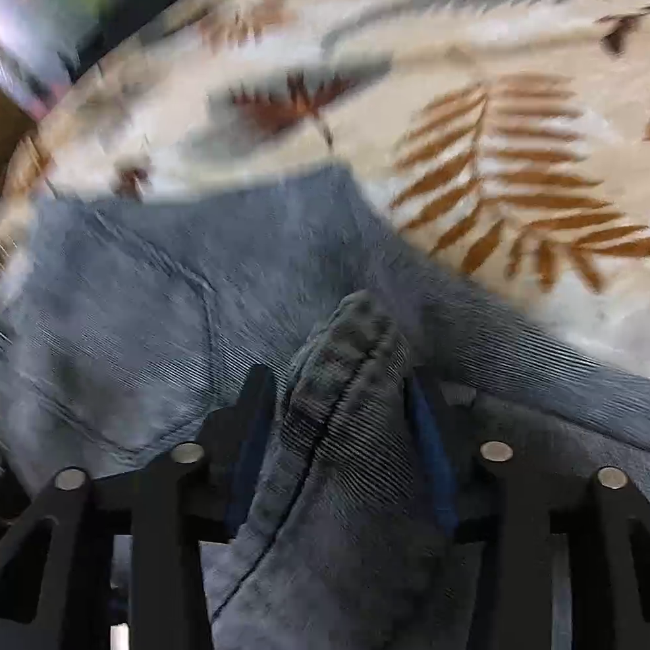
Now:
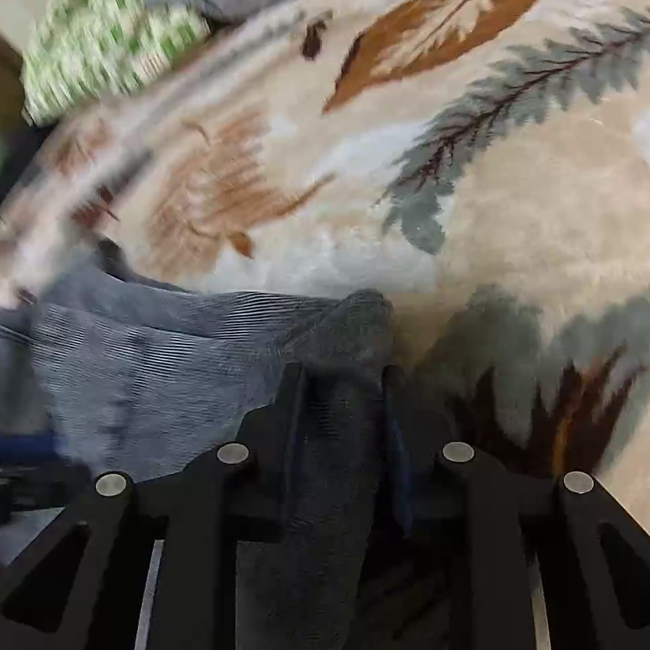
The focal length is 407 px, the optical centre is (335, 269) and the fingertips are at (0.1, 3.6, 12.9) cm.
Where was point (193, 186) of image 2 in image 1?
[483, 147]
